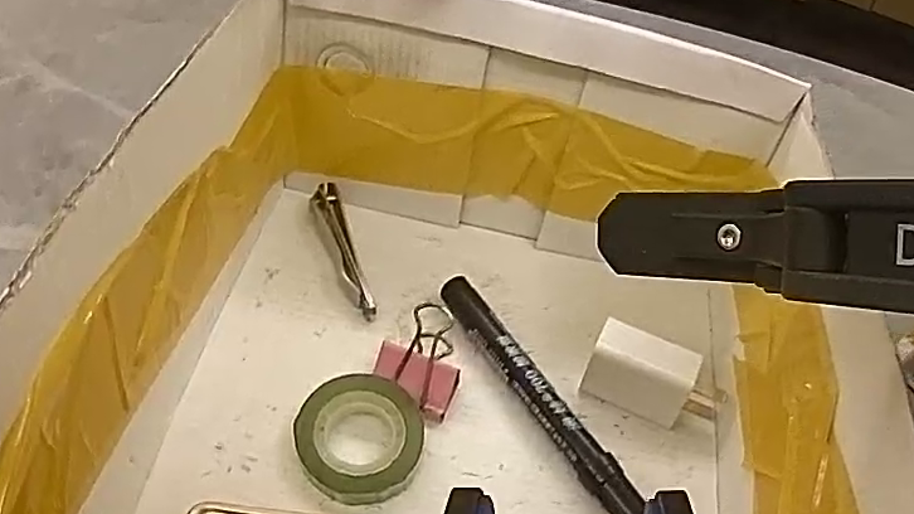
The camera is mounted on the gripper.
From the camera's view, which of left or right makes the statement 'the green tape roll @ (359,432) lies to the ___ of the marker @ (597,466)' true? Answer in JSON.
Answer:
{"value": "left"}
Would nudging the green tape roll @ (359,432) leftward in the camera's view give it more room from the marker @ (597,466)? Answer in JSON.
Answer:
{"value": "yes"}
